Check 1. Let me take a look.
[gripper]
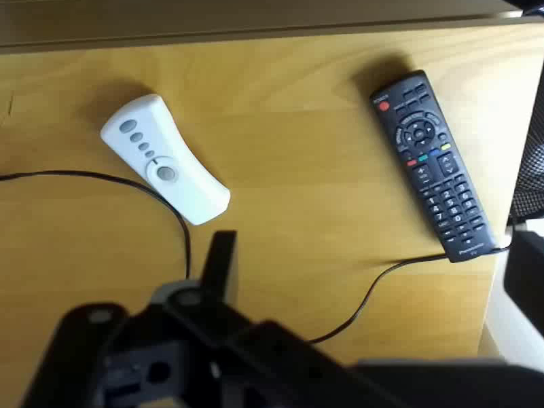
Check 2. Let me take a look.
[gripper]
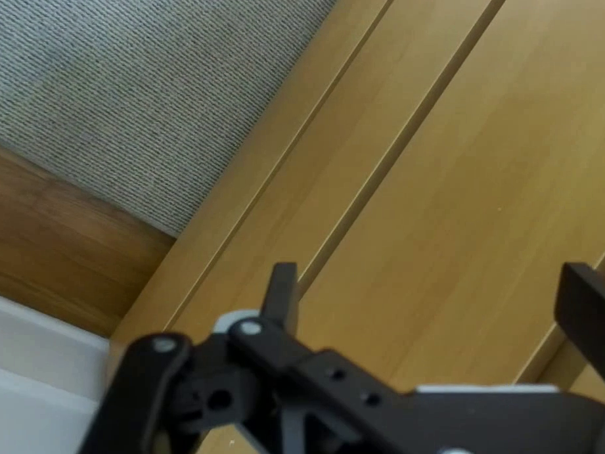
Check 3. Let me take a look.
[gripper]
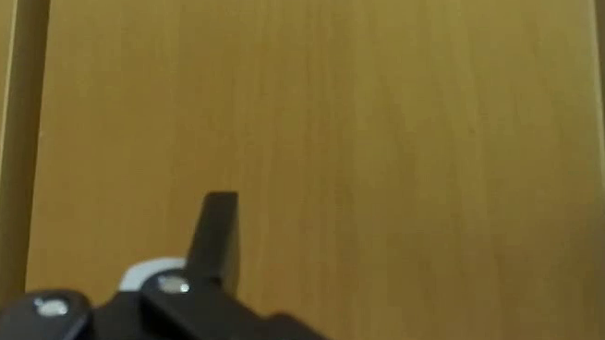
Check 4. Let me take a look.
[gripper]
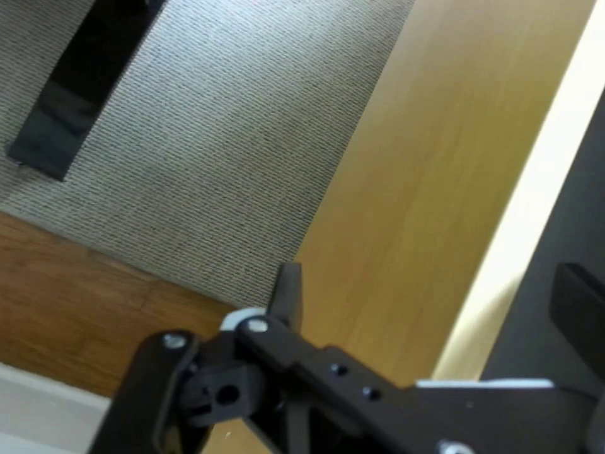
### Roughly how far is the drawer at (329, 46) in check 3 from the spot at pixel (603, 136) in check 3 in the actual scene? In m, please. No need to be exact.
0.08

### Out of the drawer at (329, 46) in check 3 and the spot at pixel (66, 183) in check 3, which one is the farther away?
spot at pixel (66, 183) in check 3

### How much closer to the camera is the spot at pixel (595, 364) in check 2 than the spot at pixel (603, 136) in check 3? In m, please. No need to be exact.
0.03

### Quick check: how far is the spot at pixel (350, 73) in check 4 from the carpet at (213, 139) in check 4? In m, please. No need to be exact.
0.28

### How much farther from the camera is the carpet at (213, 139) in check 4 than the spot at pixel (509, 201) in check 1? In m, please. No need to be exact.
0.32

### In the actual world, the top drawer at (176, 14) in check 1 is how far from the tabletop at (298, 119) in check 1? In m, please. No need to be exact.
0.18

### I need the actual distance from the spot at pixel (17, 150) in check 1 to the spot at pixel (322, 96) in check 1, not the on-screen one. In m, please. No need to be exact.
0.29

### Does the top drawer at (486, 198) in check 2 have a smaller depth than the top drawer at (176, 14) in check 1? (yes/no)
yes

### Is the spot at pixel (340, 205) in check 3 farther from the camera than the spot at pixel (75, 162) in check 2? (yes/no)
no

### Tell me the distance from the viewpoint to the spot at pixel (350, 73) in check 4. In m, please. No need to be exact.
0.87

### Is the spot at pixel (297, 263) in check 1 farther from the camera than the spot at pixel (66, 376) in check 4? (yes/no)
no

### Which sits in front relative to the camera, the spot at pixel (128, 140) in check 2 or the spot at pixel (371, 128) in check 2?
spot at pixel (371, 128) in check 2

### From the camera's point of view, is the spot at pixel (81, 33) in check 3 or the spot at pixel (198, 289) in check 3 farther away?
spot at pixel (81, 33) in check 3

